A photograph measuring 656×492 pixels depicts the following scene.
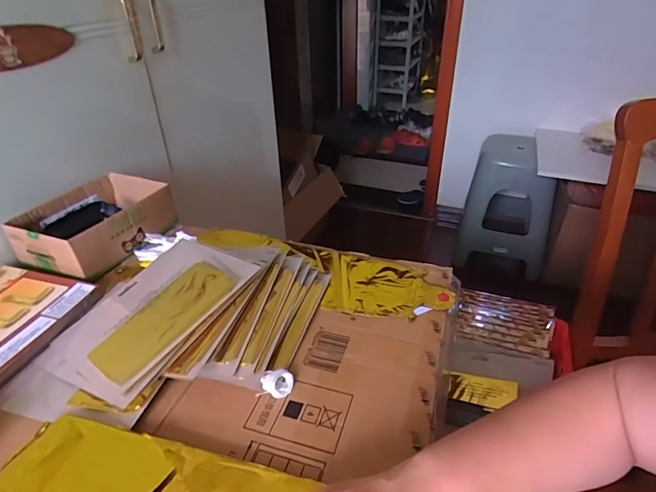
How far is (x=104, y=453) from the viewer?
15.10 inches

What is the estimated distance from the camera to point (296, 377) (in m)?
0.456

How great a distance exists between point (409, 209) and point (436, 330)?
213.7cm

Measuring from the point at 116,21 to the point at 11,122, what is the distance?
245 mm

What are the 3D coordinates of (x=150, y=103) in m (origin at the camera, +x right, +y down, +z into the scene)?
(-0.338, -0.272, 0.834)

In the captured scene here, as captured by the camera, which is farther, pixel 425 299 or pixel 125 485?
pixel 425 299

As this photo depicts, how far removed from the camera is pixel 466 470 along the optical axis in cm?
30.4

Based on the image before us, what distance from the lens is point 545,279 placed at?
6.841ft

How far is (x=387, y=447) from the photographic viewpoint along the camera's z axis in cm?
39.0

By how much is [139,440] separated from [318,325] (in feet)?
0.717

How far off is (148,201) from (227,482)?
1.489 feet

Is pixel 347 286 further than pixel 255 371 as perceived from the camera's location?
Yes

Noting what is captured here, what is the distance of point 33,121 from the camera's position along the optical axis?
76.1 cm

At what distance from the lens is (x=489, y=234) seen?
6.539 feet

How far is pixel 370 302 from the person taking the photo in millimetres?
548

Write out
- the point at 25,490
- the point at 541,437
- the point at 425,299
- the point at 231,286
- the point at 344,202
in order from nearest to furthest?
1. the point at 541,437
2. the point at 25,490
3. the point at 231,286
4. the point at 425,299
5. the point at 344,202

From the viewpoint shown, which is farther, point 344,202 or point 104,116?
point 344,202

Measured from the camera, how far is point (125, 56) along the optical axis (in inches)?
29.97

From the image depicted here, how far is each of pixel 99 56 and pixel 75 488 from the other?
0.678 metres

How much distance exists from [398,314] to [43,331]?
415mm

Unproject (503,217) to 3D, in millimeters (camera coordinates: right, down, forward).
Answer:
(968, -153, 2274)

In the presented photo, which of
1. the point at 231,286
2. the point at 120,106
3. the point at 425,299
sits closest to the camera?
the point at 231,286

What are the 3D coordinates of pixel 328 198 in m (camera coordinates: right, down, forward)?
(0.008, -0.233, 2.097)
